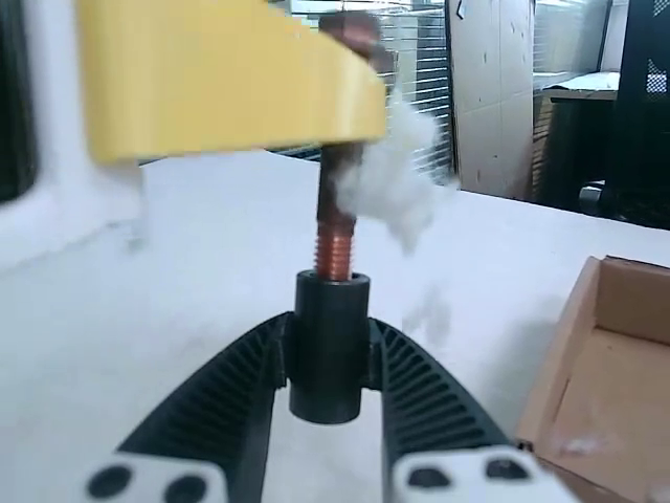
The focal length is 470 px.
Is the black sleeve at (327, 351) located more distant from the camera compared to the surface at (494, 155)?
no
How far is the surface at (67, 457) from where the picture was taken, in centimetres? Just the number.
19.0
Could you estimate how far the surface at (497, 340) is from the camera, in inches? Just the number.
10.0
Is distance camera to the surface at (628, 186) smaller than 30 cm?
no
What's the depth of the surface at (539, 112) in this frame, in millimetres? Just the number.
1299
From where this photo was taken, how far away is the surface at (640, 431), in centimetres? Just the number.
19.0
